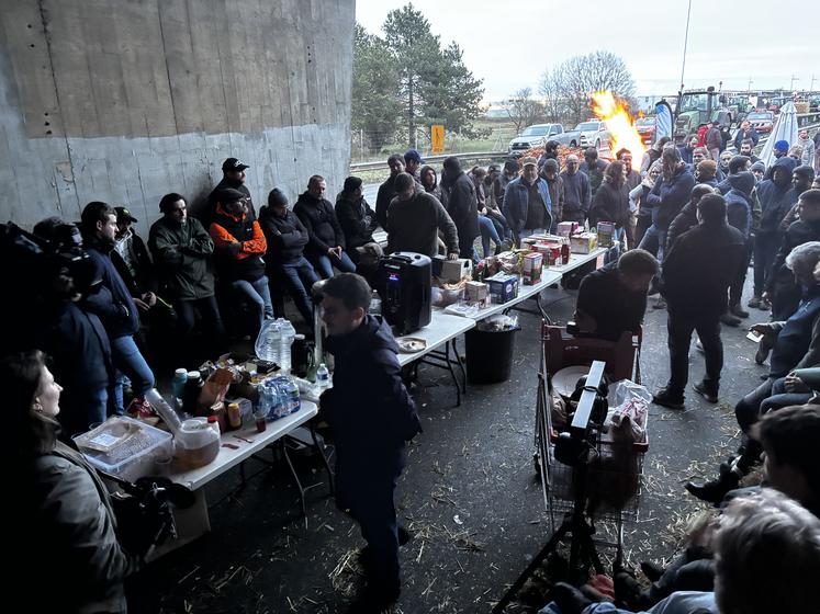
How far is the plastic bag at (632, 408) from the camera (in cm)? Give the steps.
Opposite edges: (646, 387), (636, 440)
True size: about 29.7 cm
Apparent size = sqrt((646 - 636)^2 + (440 - 387)^2) = 54 px
Focal length: about 540 px
Distance from the camera = focal length * true size / apparent size = 540 * 29.7 / 54 = 297.0 cm
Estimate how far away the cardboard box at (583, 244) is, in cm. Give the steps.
Opposite edges: (570, 243), (597, 243)
True size: about 35.7 cm
Apparent size = 597 - 570 = 27 px
Distance from the camera = focal length * true size / apparent size = 540 * 35.7 / 27 = 714.0 cm
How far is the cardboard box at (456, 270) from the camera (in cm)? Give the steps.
Opposite edges: (440, 270), (472, 270)
True size: about 32.4 cm
Apparent size = 472 - 440 = 32 px
Distance from the camera = focal length * true size / apparent size = 540 * 32.4 / 32 = 546.8 cm
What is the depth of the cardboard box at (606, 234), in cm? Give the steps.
Opposite edges: (605, 221), (605, 247)
True size: about 35.3 cm
Apparent size = 247 - 221 = 26 px
Distance from the camera = focal length * true size / apparent size = 540 * 35.3 / 26 = 733.2 cm
